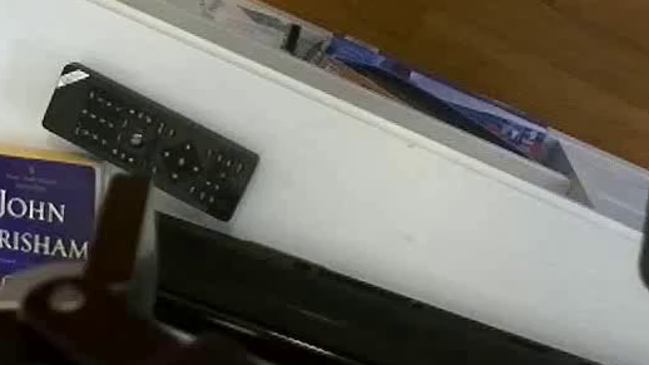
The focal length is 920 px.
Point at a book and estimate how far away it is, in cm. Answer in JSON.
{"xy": [34, 187], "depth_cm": 70.9}
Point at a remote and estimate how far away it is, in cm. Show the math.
Position in the image: (196, 166)
Opposite edges: (54, 93), (244, 189)
Size in pixels = √((244 − 54)² + (189 − 93)²) = 213 px
Actual size ≈ 16.0 cm
Distance from the camera = focal length × actual size ÷ size in pixels = 920 × 16.0 ÷ 213 = 69.1 cm
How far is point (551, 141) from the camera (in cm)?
112.4
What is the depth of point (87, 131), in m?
0.691
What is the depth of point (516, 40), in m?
1.238
